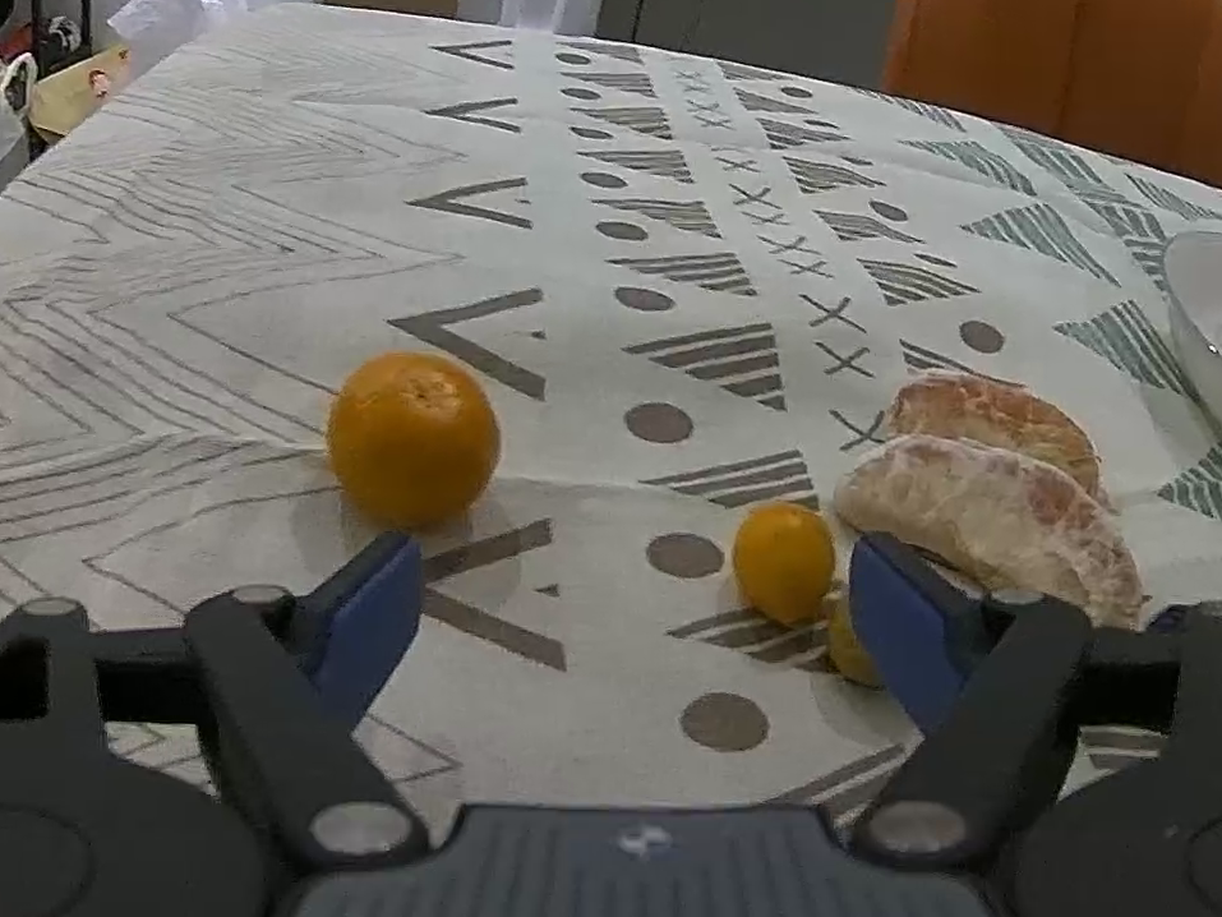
> Tell me the width of the big orange near (x=411, y=437) in the real world. Give it in millimeters.
37 mm.
> Depth of the big orange near (x=411, y=437) from the viewer? Give it in millimeters.
196 mm.
